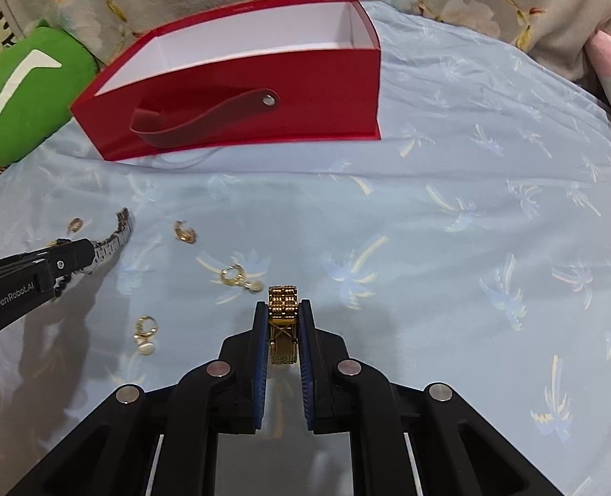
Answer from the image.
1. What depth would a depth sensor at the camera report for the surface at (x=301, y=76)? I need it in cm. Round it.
21 cm
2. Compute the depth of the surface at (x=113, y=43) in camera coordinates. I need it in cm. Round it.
42 cm
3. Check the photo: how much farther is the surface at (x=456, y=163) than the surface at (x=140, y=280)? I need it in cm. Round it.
5 cm
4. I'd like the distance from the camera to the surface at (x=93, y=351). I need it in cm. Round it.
16 cm
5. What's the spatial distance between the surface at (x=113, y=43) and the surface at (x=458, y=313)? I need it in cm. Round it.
73 cm
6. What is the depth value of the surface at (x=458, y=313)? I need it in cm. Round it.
16 cm
